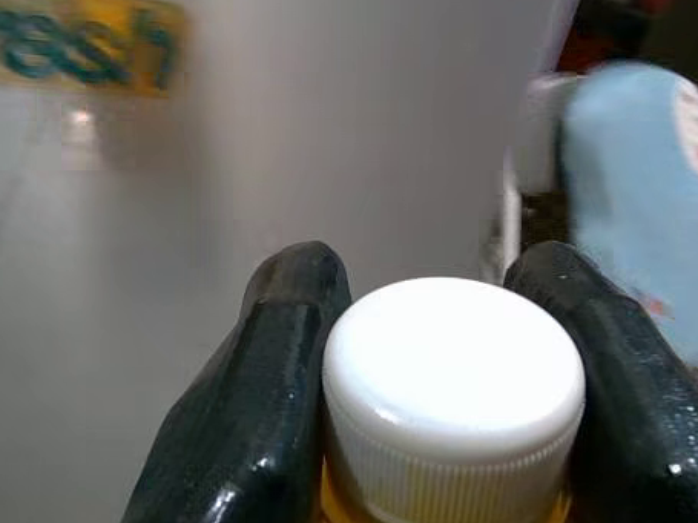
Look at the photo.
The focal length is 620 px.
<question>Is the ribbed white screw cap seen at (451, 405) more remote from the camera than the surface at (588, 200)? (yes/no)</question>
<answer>no</answer>
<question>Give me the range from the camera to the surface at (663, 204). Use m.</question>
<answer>0.914 metres</answer>
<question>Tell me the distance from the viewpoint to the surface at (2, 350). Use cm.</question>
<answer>33.3 centimetres</answer>
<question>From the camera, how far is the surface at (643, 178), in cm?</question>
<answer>90.4 centimetres</answer>
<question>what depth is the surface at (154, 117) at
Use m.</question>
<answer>0.298 metres</answer>
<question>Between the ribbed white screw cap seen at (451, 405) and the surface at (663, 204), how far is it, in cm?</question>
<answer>97.8 centimetres</answer>
